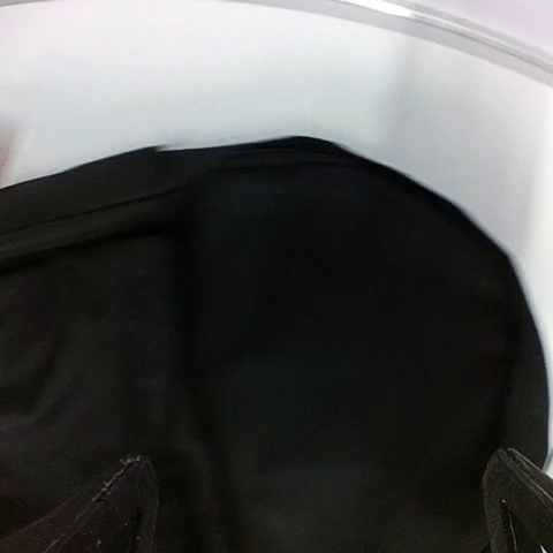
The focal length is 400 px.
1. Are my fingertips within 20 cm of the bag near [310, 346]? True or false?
true
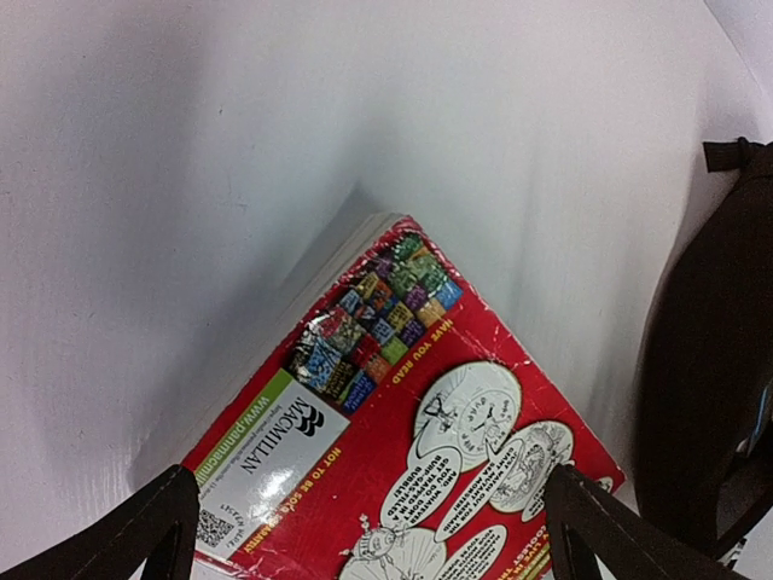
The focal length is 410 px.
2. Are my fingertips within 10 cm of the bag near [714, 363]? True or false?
false
